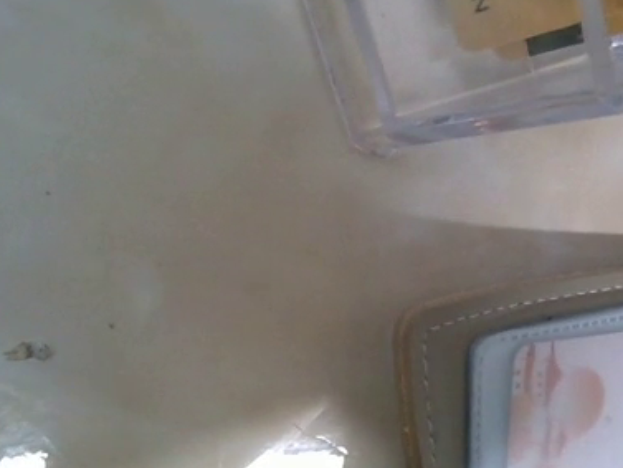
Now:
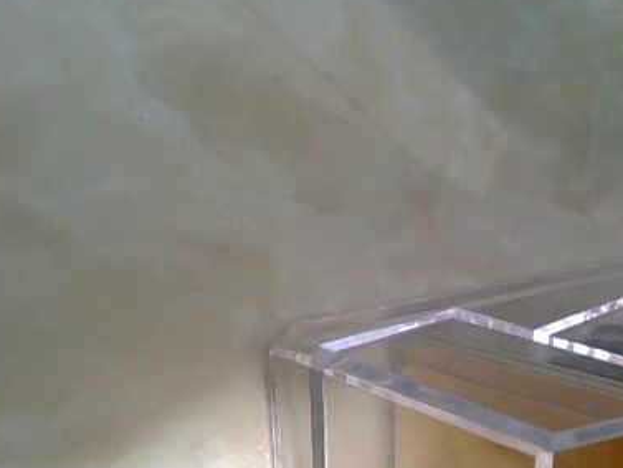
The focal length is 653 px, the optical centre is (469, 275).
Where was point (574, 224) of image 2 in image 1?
out of view
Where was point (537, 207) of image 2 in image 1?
out of view
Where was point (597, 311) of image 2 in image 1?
out of view
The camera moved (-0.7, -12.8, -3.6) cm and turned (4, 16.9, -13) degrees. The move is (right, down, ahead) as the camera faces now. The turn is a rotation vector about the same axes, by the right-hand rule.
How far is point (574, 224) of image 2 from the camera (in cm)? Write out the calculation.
Same point in image 1: out of view, so can't triangulate
Depth by eye: about 13.7 cm
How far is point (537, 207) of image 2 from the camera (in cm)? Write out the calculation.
Same point in image 1: out of view, so can't triangulate
Depth by eye: about 13.0 cm
